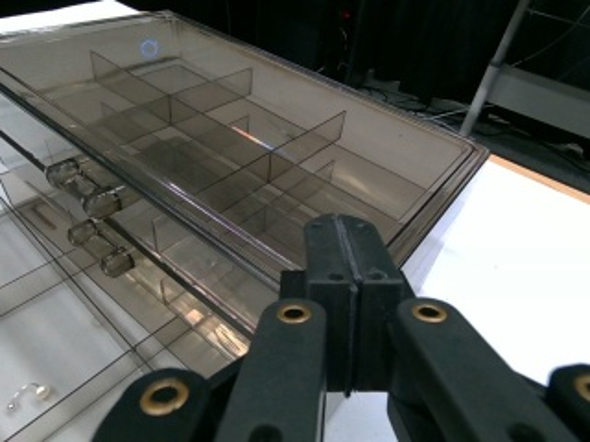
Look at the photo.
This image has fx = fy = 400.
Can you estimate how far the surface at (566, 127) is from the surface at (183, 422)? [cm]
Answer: 194.2cm
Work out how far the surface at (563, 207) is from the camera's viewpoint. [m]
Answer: 0.344m
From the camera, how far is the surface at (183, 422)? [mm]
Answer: 52mm
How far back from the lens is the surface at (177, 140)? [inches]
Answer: 8.5in
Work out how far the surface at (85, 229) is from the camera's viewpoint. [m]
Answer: 0.179m
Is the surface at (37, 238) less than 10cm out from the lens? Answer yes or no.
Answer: no
